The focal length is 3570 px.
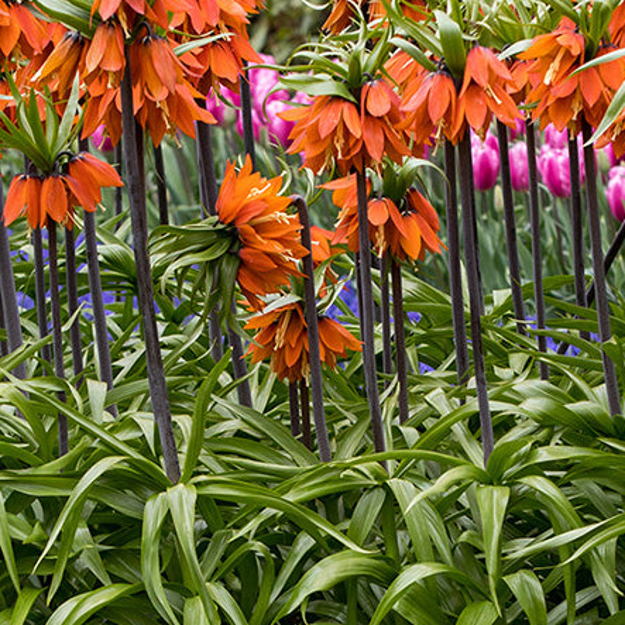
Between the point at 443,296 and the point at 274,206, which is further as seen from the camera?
the point at 443,296

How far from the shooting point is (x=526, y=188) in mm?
10182

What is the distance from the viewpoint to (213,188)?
8062mm

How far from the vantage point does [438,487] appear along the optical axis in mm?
5537

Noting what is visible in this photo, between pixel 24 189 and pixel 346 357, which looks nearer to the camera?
pixel 24 189

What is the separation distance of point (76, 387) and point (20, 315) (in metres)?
1.61

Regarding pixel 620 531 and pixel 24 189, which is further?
pixel 24 189

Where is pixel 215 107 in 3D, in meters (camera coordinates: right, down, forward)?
(-0.28, -0.58, 10.12)

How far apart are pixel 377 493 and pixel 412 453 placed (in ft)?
0.49

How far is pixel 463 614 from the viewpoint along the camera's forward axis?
5.25 m

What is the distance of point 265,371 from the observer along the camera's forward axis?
7288 millimetres

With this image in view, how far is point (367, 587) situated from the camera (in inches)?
220

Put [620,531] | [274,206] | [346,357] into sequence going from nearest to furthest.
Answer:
[620,531] → [274,206] → [346,357]

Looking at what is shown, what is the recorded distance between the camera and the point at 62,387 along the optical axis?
619cm

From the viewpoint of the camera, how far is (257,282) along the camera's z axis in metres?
6.07

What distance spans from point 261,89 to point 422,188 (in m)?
2.19

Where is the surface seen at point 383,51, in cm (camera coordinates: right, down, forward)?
(11, -42, 568)

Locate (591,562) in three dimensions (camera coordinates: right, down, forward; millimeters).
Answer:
(422, 378, 5398)

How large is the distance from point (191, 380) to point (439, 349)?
0.72 meters

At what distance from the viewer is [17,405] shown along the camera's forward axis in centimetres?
620

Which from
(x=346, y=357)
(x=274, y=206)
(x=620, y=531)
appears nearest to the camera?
(x=620, y=531)

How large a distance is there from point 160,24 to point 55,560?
33.8 inches

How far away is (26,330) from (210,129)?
250cm
